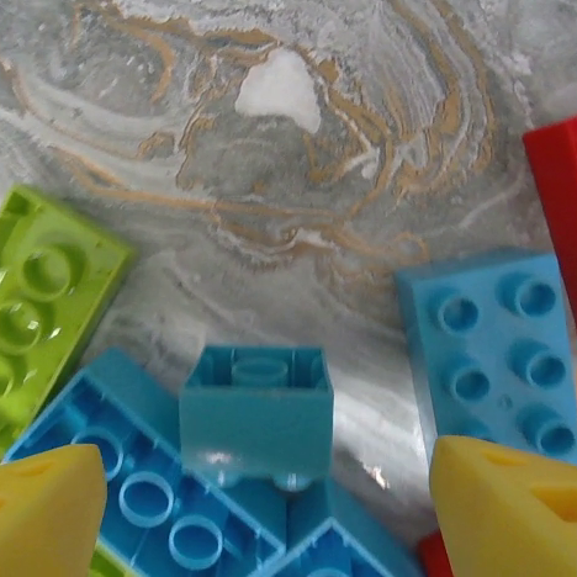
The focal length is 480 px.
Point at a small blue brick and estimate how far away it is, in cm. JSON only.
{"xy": [257, 411], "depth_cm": 9.8}
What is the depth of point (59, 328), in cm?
12.2
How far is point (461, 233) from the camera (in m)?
0.121
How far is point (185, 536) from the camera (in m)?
0.117
